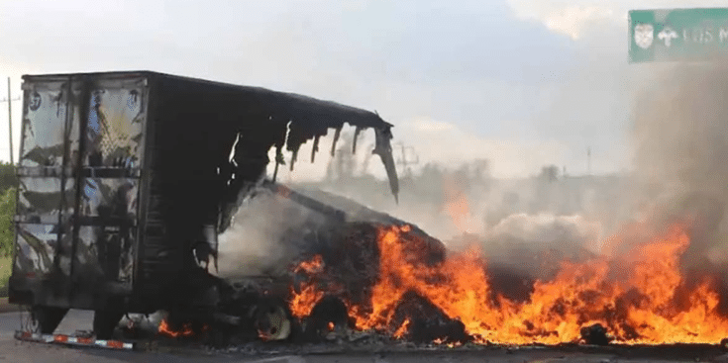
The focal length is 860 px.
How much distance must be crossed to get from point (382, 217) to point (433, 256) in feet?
3.42

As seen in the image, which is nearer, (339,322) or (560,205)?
(339,322)

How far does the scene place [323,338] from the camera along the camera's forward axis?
11.7m

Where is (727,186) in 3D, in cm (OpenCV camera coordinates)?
(571, 8, 1345)

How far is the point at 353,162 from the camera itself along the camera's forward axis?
14477mm

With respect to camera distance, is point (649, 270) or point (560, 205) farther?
point (560, 205)

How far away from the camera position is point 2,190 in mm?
48184

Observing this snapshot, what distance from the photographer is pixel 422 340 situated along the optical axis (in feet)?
38.2

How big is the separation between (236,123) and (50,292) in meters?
3.30

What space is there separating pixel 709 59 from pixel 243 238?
9.26 m

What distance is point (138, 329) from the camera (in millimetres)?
12481

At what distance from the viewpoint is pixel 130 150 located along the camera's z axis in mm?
10782

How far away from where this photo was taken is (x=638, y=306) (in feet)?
39.5

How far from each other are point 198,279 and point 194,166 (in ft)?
4.90

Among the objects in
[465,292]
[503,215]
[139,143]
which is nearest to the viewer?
[139,143]

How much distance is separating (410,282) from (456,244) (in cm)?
165

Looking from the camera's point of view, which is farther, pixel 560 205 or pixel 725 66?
pixel 560 205

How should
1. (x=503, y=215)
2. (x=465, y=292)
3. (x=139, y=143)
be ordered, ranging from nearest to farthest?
(x=139, y=143) < (x=465, y=292) < (x=503, y=215)

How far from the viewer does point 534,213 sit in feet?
64.4

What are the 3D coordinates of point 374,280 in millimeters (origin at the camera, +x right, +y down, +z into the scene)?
(156, 1419, 12290)

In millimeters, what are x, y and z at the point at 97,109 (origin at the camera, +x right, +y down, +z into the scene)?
(-3433, -932, 11064)

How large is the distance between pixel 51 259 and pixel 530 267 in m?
6.80

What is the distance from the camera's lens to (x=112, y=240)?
10.8 m
